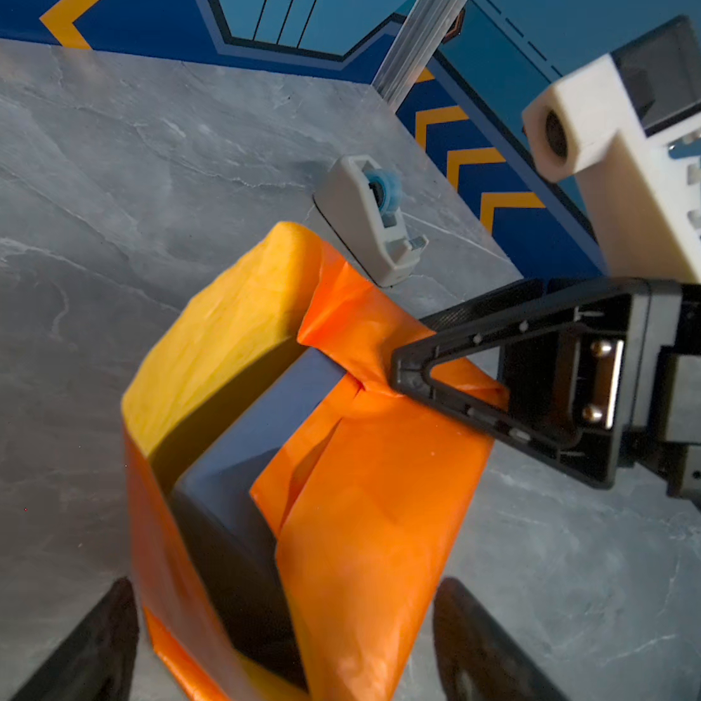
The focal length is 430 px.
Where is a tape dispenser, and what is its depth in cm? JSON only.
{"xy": [373, 217], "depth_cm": 39.6}
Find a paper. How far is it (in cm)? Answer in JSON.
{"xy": [366, 527], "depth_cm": 12.7}
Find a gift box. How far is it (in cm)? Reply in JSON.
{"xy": [254, 441], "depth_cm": 13.4}
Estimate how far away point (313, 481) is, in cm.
13.3
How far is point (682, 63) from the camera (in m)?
0.144
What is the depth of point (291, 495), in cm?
12.8
